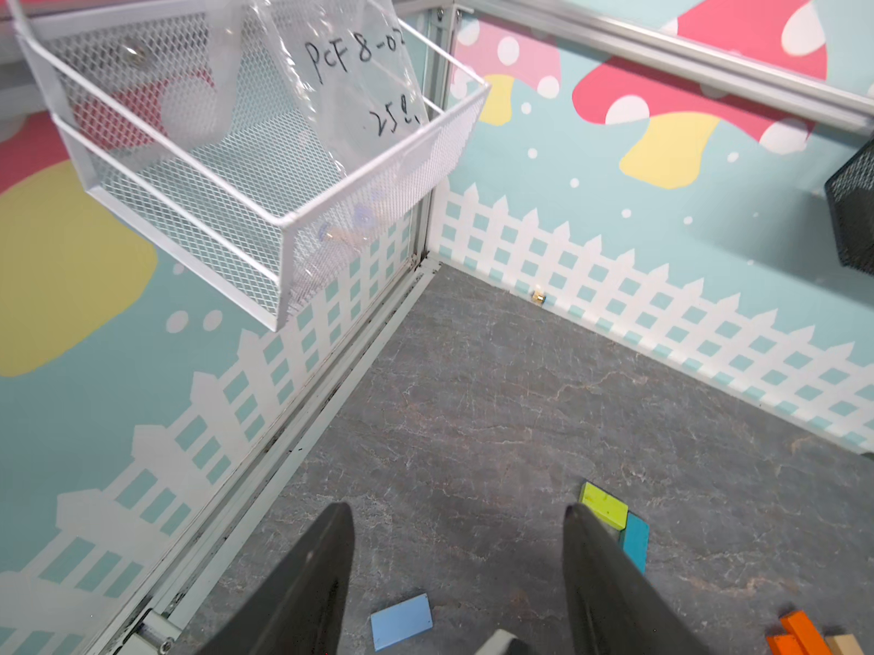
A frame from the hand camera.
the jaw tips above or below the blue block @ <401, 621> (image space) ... Above
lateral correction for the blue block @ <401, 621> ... Left
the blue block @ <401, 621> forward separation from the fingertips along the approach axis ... 5.5in
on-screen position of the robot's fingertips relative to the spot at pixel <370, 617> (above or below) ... Above
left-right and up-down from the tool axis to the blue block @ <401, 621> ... Left 2.2in and down 13.4in
